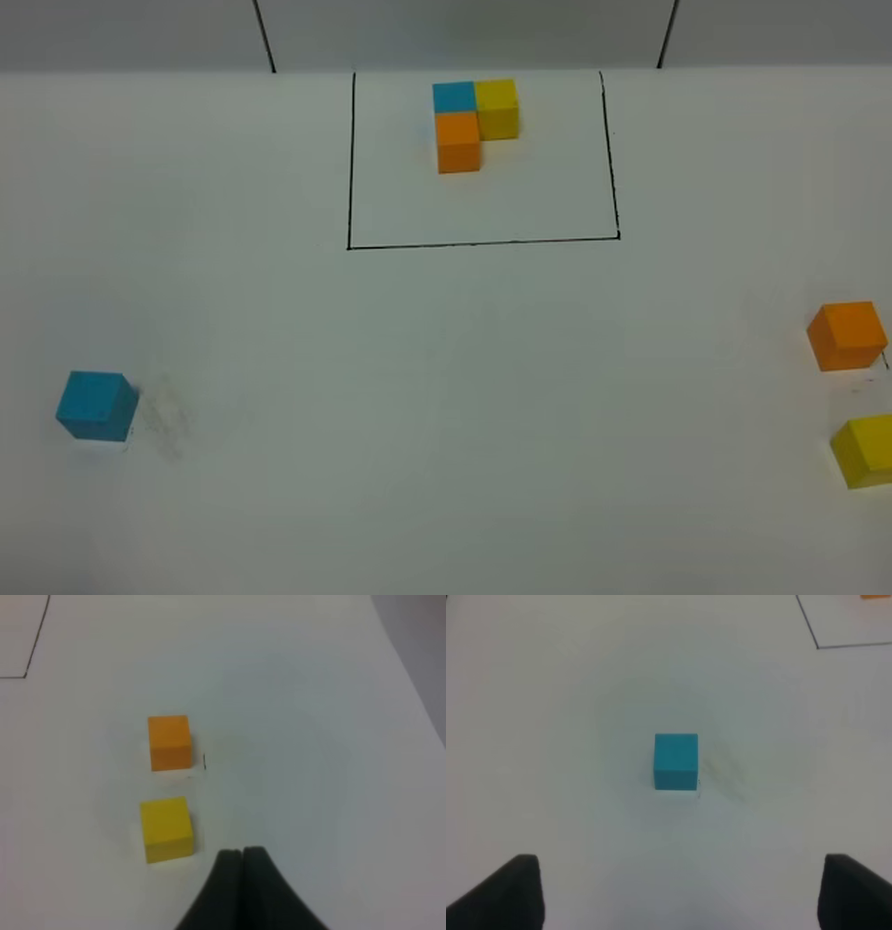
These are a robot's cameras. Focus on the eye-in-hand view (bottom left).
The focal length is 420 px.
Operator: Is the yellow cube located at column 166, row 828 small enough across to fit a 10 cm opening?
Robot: Yes.
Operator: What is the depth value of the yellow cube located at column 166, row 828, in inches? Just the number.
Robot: 14.2
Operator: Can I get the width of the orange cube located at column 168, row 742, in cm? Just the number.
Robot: 4.0
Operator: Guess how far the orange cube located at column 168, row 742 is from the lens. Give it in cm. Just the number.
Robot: 41.6
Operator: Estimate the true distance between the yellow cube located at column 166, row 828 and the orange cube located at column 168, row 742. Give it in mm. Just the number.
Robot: 95
